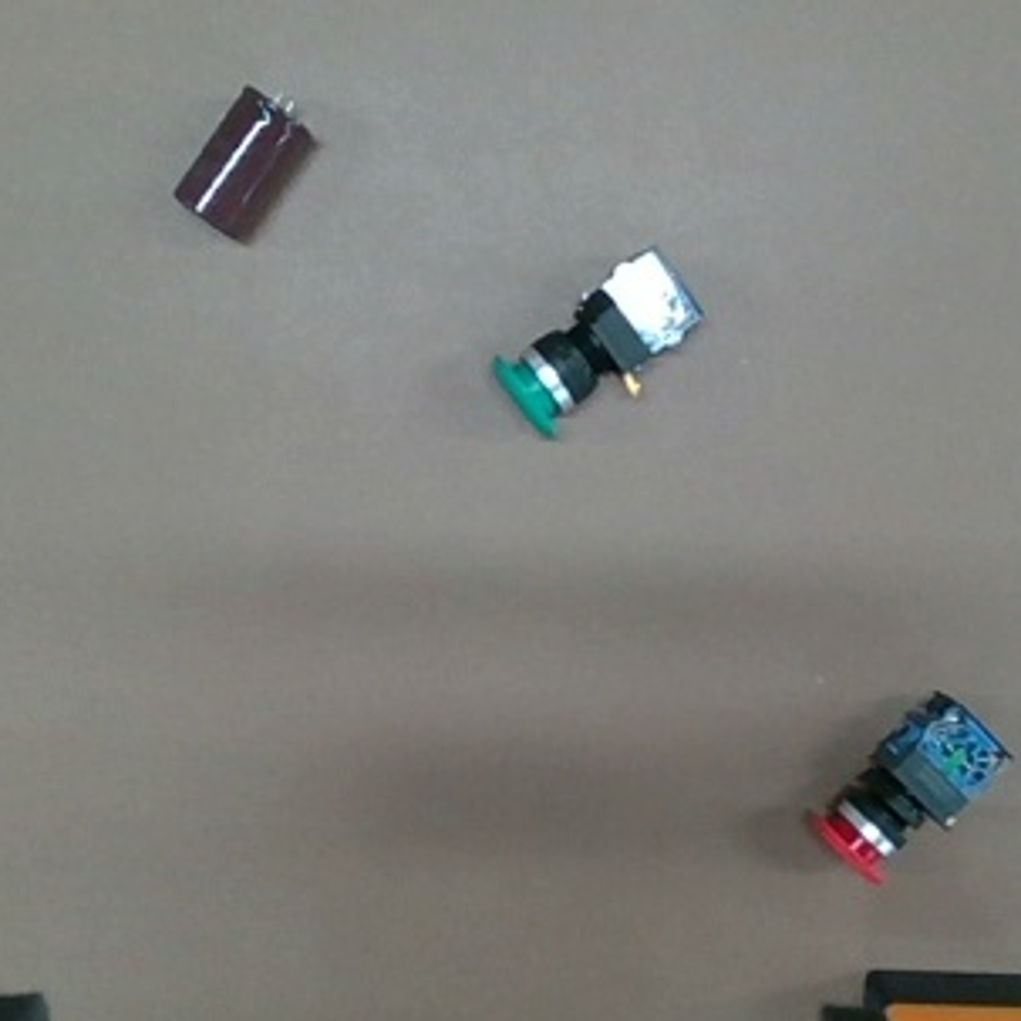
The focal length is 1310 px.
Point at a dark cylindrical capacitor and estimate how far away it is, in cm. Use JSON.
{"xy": [257, 149], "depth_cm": 48.9}
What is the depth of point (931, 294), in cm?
52.1
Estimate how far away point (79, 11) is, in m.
0.504
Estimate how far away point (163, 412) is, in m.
0.527
